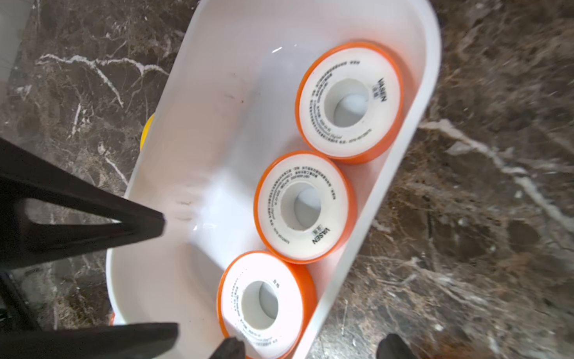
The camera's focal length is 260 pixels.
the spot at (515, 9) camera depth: 16 cm.
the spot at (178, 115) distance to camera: 20 cm.
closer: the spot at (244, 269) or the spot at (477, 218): The spot at (477, 218).
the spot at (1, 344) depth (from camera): 8 cm.
